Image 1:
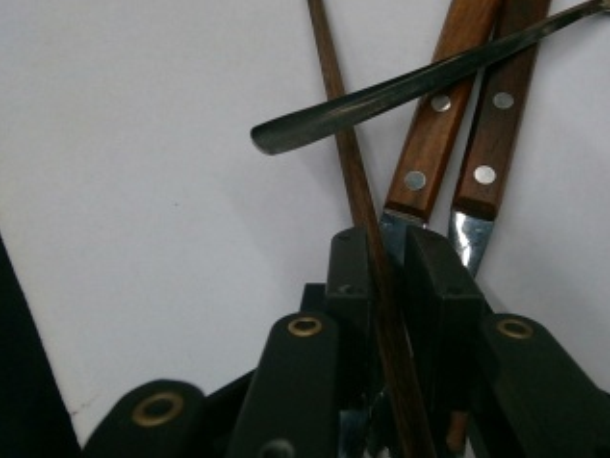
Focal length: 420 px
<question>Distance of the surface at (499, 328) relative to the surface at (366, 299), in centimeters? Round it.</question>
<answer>Around 2 cm, point to point.</answer>
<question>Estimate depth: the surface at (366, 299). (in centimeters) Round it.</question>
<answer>It's roughly 7 cm from the lens.</answer>
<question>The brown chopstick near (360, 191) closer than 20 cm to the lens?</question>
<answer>yes</answer>
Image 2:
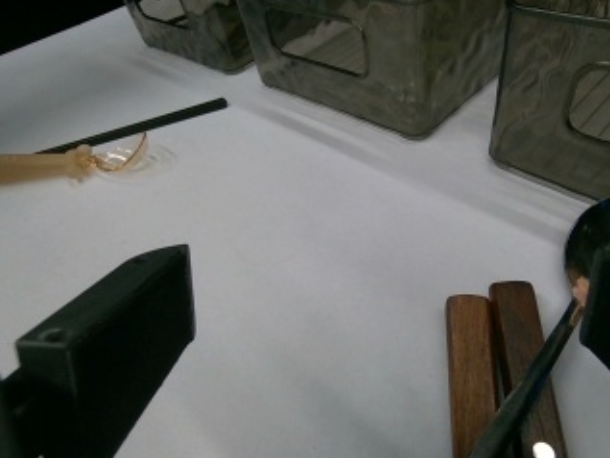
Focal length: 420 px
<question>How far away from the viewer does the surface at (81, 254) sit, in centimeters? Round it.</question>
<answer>About 23 cm.</answer>
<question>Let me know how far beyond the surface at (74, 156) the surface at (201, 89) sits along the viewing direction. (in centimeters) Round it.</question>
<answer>Estimated 5 cm.</answer>
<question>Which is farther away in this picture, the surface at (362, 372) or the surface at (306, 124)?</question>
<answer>The surface at (306, 124) sits farther back.</answer>
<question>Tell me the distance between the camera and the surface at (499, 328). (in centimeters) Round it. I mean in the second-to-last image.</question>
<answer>I'd estimate 6 cm.</answer>
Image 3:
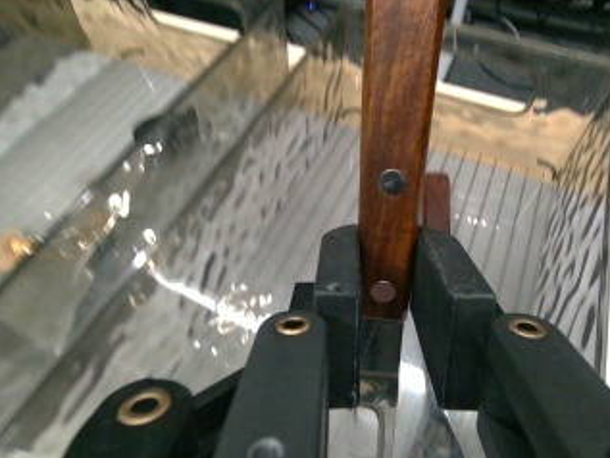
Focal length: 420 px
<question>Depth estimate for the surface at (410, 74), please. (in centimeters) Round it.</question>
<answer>About 8 cm from the camera.</answer>
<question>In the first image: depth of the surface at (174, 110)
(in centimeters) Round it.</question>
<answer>The depth is 15 cm.</answer>
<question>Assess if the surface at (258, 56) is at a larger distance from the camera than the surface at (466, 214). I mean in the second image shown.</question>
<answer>yes</answer>
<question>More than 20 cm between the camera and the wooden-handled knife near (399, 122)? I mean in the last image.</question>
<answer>no</answer>
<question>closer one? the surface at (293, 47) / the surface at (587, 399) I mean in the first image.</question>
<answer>The surface at (587, 399) is in front.</answer>
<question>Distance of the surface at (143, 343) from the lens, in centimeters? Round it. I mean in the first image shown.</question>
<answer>The surface at (143, 343) sits about 12 cm away.</answer>
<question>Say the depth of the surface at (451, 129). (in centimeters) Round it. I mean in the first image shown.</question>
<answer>That's 12 cm.</answer>
